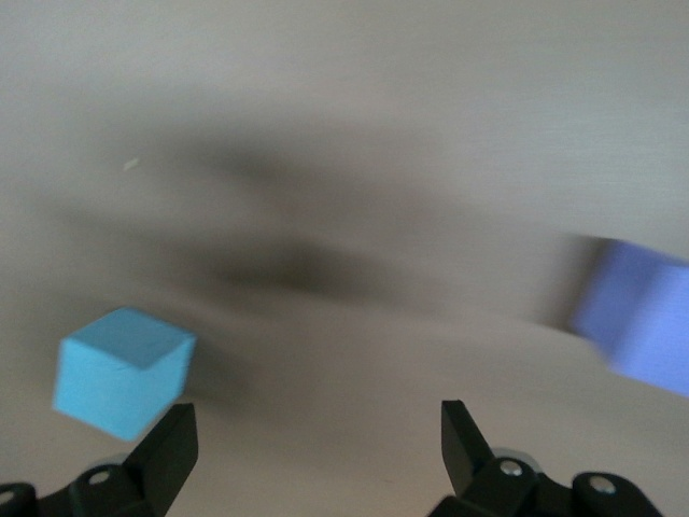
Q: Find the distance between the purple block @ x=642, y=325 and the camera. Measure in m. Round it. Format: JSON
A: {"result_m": 0.20}
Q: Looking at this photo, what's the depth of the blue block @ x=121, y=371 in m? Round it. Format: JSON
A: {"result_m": 0.27}
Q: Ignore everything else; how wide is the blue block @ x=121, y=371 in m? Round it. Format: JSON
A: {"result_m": 0.09}
